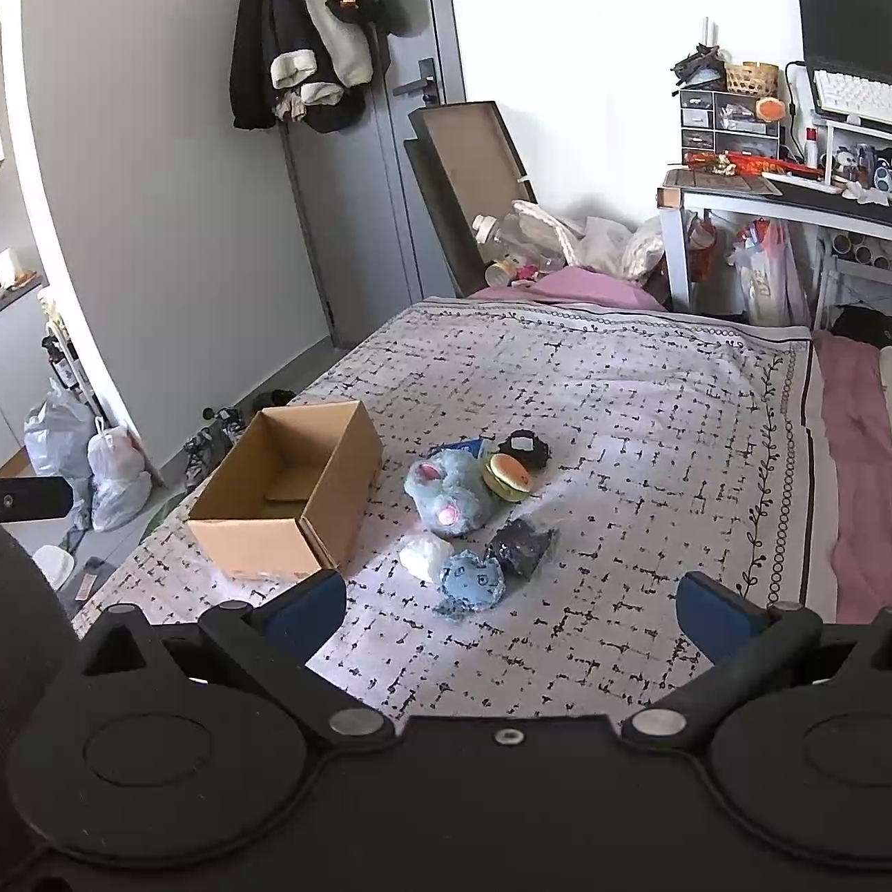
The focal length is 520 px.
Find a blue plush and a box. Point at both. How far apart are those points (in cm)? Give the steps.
Blue plush: at (453, 500), depth ≈ 48.3 cm
Box: at (293, 525), depth ≈ 43.8 cm
Offset in the image plane ≈ 14.7 cm
Depth offset = 48.3 − 43.8 = 4.5 cm
Straight-line distance = √(offset in the image plane² + depth offset²) = √(14.7² + 4.5²) = 15.4 cm
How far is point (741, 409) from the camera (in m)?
0.628
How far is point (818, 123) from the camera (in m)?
0.757
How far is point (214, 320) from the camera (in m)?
1.515
